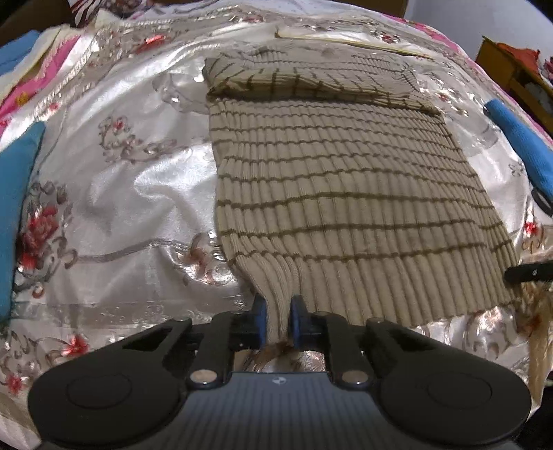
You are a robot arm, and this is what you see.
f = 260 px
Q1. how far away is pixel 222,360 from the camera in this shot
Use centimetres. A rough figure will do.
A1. 7

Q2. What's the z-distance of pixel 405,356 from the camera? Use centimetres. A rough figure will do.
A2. 7

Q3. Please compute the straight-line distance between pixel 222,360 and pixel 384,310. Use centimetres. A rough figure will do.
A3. 15

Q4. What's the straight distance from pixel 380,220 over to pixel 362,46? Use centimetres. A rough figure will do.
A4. 57

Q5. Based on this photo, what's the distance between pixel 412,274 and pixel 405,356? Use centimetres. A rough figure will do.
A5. 15

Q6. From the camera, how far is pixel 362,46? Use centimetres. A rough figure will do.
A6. 50

